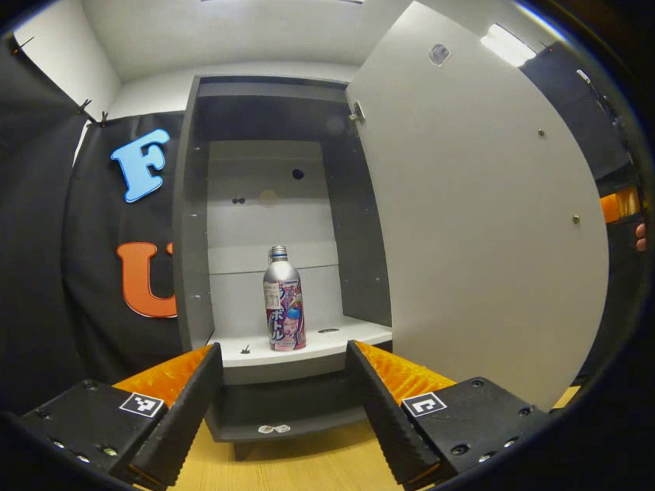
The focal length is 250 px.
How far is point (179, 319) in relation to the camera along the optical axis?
0.957ft

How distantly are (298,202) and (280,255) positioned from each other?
315 millimetres

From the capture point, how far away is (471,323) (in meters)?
0.27

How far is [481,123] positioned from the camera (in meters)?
0.22

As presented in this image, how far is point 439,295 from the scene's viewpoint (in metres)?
0.33

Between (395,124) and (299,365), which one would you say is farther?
(299,365)

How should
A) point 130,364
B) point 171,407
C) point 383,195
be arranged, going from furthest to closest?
point 130,364
point 383,195
point 171,407

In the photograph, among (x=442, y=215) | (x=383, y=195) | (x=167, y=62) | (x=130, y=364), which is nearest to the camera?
(x=442, y=215)

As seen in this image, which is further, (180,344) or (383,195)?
(180,344)

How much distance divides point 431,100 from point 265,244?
52.2cm

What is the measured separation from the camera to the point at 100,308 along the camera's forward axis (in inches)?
22.00

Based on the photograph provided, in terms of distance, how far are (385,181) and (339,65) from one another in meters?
1.92

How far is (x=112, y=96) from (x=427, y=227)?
237.7cm

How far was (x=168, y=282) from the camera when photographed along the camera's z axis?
2.177 ft

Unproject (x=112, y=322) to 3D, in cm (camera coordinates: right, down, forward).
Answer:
(-70.8, 31.5, 56.7)

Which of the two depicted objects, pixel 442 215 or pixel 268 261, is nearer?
pixel 442 215

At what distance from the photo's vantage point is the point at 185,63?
1261 mm

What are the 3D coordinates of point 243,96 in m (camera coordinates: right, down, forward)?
(-0.165, -0.356, 0.412)

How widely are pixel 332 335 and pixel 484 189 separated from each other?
38.2 centimetres

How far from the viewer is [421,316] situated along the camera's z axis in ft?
1.18

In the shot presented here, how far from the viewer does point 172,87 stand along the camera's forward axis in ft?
4.12

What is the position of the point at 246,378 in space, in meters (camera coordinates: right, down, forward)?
(-0.190, 0.391, 0.525)

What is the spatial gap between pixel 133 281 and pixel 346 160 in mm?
777
